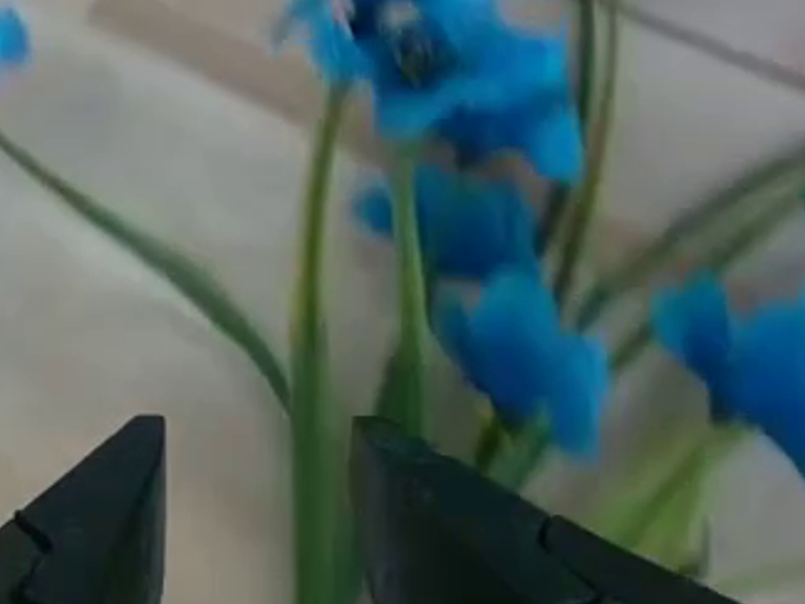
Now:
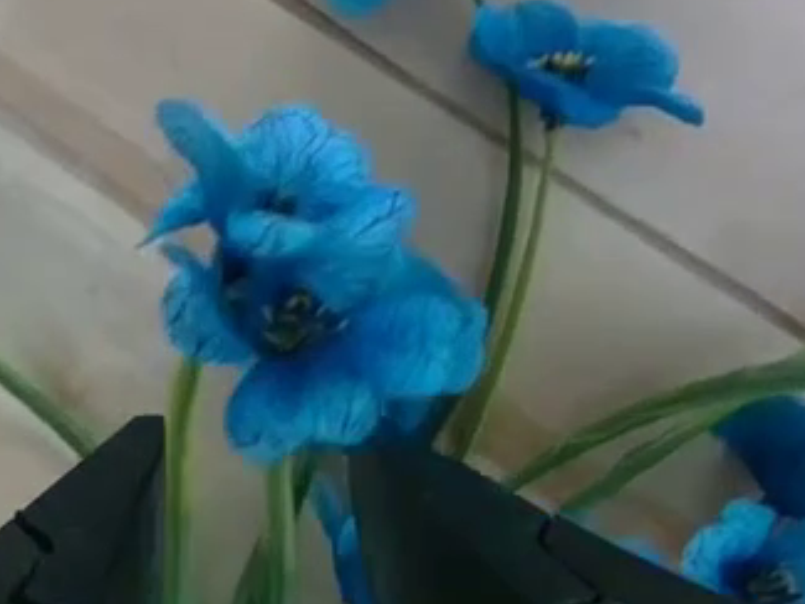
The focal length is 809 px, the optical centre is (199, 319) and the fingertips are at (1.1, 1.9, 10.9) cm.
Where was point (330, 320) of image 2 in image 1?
[454, 58]
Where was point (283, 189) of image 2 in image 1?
out of view
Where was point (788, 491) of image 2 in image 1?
out of view
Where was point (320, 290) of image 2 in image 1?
[446, 17]
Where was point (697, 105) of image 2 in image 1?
out of view
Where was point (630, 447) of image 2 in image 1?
[726, 231]
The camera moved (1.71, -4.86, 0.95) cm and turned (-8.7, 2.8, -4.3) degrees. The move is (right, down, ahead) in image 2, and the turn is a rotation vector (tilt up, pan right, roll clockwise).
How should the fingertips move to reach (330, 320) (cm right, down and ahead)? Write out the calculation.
In image 1: (454, 58)
Lens distortion: small
Corrected for the turn = (454, 58) rotated by (8.7, -2.8, 4.3) degrees = (450, -60)
Parallax in y = -60 - 320 = -380 px
Pixels from centre = -60 - 319 = -379 px
Depth = (focal length * move down - pixels from centre * move ahead) / parallax = (809 * (-4.86) - (-379) * 0.95) / (-380) = (-3931.74 - (-360.05)) / (-380) = -3571.69 / (-380) = 9.4 cm
Right of the camera = (x - centre x) * depth / focal length = (330 - 199) * 9.4 / 809 = 1.5 cm
Down from the camera = (y - centre y) * depth / focal length = (320 - 319) * 9.4 / 809 = 0.0 cm
From the fingertips = (right, down, depth) - fingertips = (1.5, 0.0, 9.4) - (1.1, 1.9, 10.9) = (0.4, -1.9, -1.5) cm
Between the fingers? no
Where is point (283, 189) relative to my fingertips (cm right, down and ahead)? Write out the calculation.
In image 1: out of view, so can't triangulate
Depth by eye: about 9.4 cm
Right of the camera = (x - centre x) * depth / focal length = (283 - 199) * 9.4 / 809 = 1.0 cm
Down from the camera = (y - centre y) * depth / focal length = (189 - 319) * 9.4 / 809 = -1.5 cm
From the fingertips = (right, down, depth) - fingertips = (1.0, -1.5, 9.4) - (1.1, 1.9, 10.9) = (-0.1, -3.4, -1.5) cm
Between the fingers? no
